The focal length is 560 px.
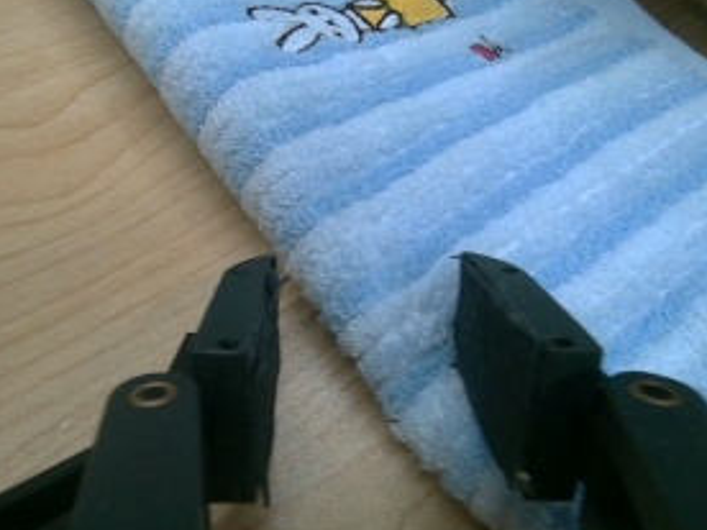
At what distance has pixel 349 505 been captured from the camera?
0.10 metres

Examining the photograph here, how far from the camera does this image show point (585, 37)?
154 mm

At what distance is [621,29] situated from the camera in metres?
0.16

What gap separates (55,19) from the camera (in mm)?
157

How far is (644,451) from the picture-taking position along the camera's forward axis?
5.9 cm

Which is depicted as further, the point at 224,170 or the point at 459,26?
the point at 459,26

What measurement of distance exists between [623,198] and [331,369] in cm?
7.6

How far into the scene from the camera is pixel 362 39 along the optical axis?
142mm

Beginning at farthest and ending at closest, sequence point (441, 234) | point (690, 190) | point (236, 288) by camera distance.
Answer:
point (690, 190) → point (441, 234) → point (236, 288)

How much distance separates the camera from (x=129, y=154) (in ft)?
0.44

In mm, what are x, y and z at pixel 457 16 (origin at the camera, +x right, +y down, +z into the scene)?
(28, -67, 154)

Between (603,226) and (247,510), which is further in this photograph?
(603,226)

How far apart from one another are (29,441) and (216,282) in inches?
1.83

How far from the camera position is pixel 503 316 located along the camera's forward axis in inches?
3.11

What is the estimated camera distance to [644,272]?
0.397ft

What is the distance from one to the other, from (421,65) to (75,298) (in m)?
0.10

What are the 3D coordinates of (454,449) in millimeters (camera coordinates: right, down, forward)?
(17, 31, 96)

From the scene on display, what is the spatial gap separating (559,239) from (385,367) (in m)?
0.04

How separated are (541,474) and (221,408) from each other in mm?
44

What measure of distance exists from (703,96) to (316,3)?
3.99 inches

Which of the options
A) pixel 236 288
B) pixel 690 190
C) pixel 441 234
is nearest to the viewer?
pixel 236 288

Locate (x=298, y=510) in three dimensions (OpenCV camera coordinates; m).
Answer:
(-0.010, 0.043, 0.096)
